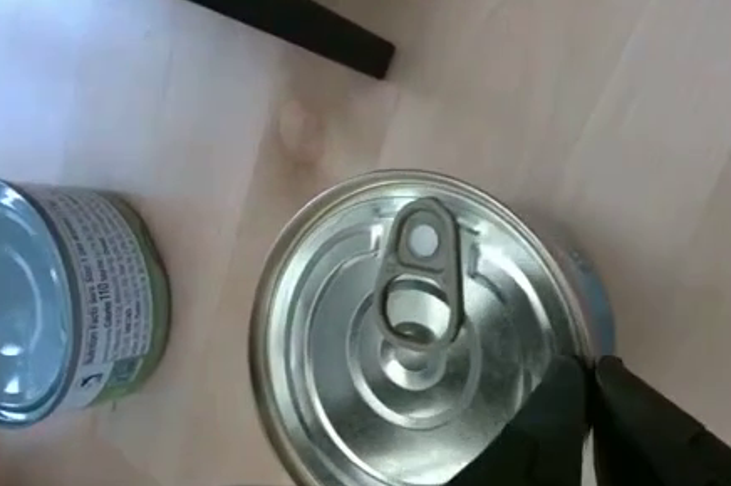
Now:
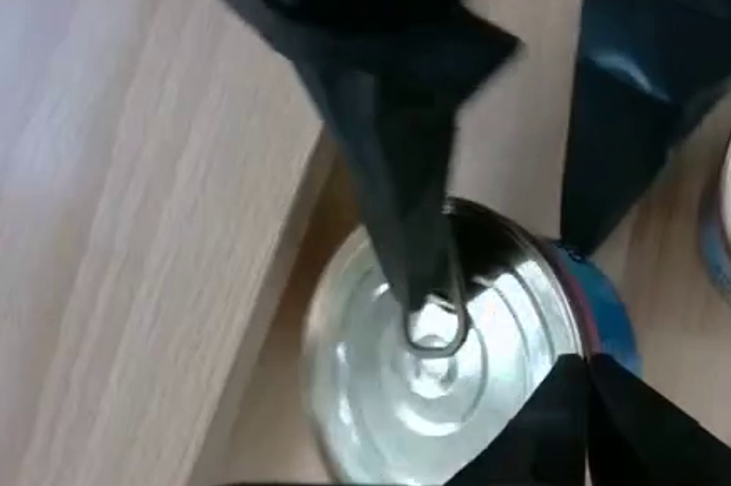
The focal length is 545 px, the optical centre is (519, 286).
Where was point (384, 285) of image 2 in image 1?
moved
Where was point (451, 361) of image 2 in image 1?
moved
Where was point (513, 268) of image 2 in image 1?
moved
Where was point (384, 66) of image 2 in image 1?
moved
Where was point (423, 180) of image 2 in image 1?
moved
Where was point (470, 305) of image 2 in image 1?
moved
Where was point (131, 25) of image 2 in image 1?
out of view
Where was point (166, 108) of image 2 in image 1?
out of view
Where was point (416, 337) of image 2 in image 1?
moved
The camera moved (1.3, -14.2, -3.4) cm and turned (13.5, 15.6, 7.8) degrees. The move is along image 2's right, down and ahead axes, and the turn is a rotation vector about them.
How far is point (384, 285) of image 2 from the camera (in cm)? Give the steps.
Match in image 1: it moved, so can't triangulate
Estimated depth ~ 13.3 cm
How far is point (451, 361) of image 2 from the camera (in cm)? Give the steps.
Match in image 1: it moved, so can't triangulate
Estimated depth ~ 12.7 cm
